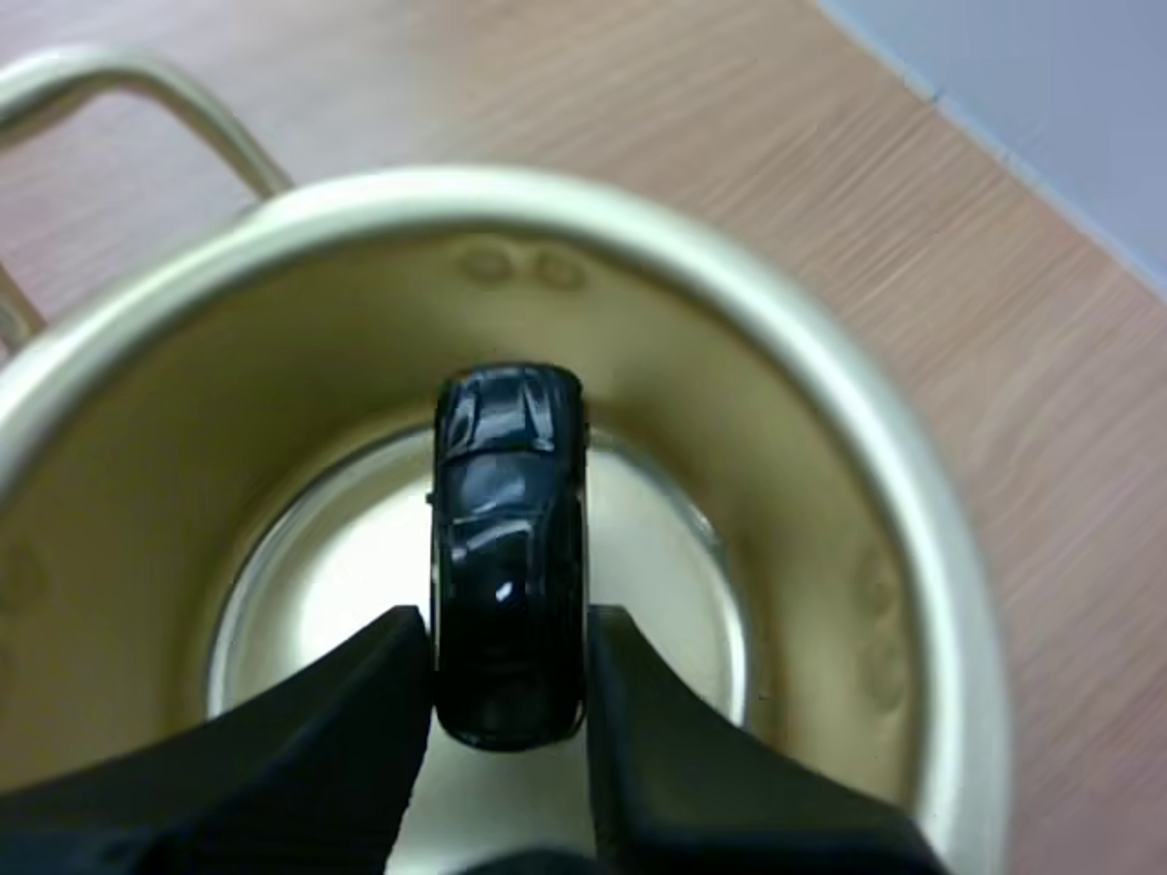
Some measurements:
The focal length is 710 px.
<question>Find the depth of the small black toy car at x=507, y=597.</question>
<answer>0.106 meters.</answer>
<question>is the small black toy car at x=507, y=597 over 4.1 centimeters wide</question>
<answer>Nope.</answer>
